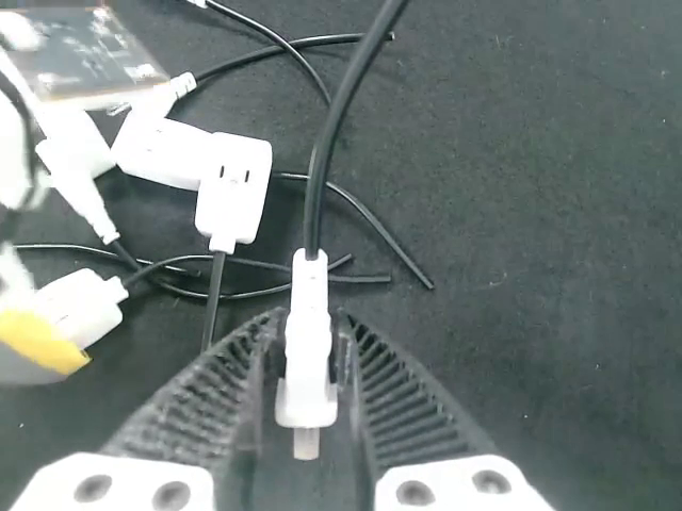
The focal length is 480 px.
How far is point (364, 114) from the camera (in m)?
0.275
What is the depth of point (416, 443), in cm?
8.4
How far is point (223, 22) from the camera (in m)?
0.297
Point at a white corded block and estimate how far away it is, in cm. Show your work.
Location: (79, 303)
Endpoints: (64, 277), (103, 335)
Apparent span = sqrt((103 - 64)^2 + (335 - 277)^2) = 70 px
Actual span: about 3.1 cm
Depth = focal length * actual span / apparent span = 480 * 3.1 / 70 = 21.3 cm
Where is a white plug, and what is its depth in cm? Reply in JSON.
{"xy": [306, 405], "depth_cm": 11.9}
